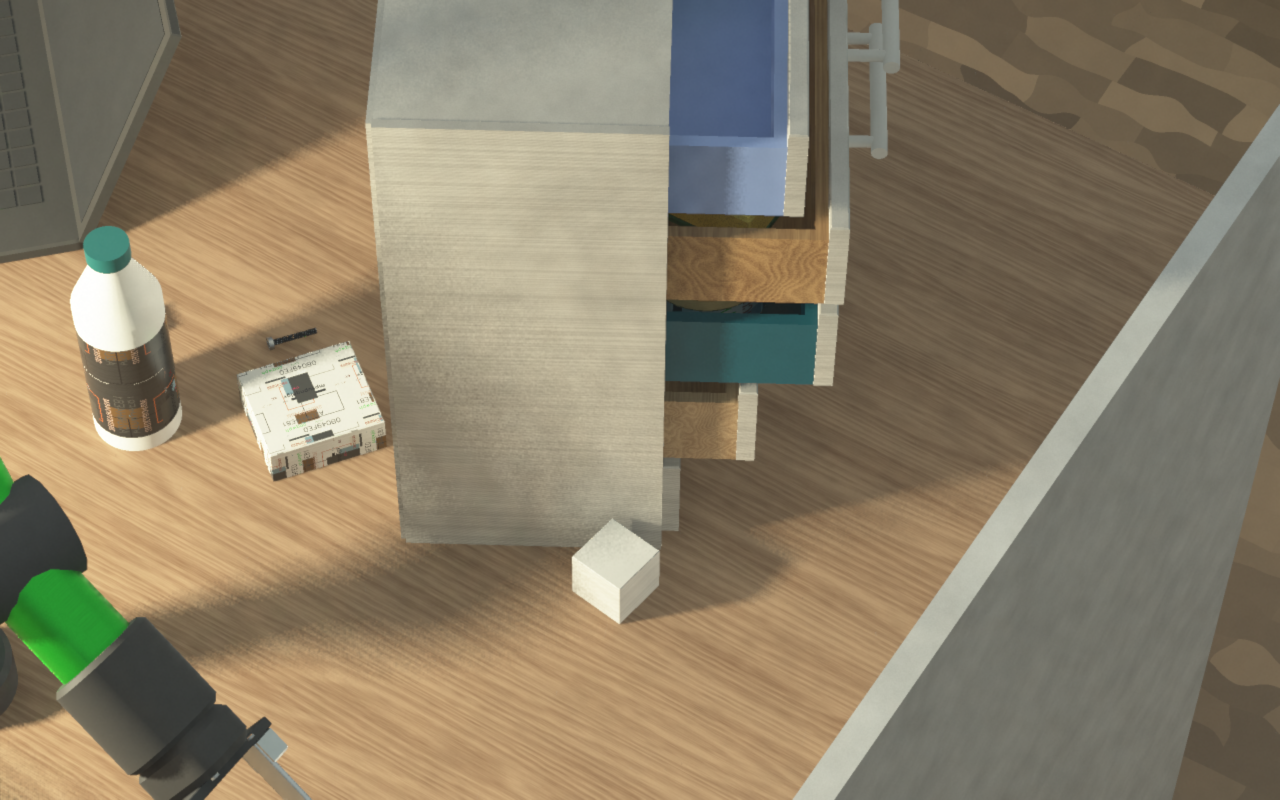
Question: Give the depth of the surface at (589, 397) relative to the camera. (in meters)
Answer: Approx. 2.16 m

Question: What's the distance to the bottle at pixel (125, 345) from the camera position, in meters?
Answer: Approx. 2.25 m

Question: So how far away from us is the surface at (894, 231) in this picture, in meters?
Answer: Approx. 2.47 m

Question: Tell me the distance between the camera and the box at pixel (311, 411). (in meters)
Answer: Approx. 2.33 m

